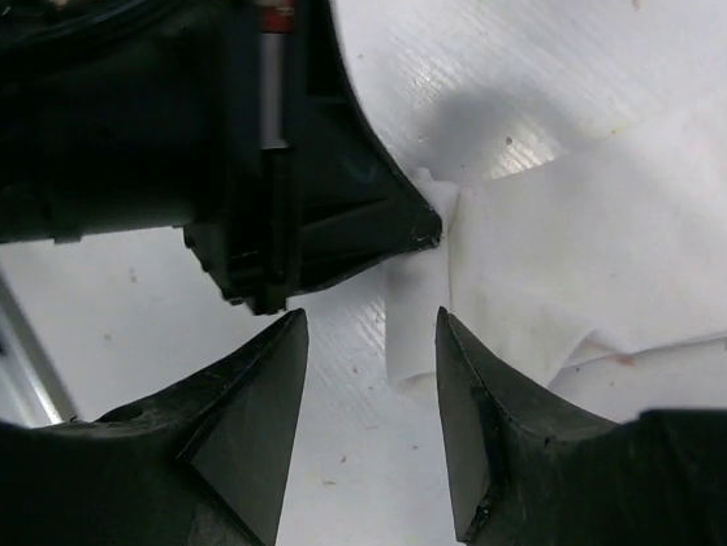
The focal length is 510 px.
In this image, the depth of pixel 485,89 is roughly 8.8 in.
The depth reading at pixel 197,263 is 11.4 in.
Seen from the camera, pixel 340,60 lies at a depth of 5.6 in.
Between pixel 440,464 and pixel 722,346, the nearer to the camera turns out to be pixel 722,346.
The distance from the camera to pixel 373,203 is 7.4 in.
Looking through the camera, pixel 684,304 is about 7.4 in away.
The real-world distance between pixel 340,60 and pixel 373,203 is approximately 2.2 in.
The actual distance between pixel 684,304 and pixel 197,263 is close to 9.4 in.
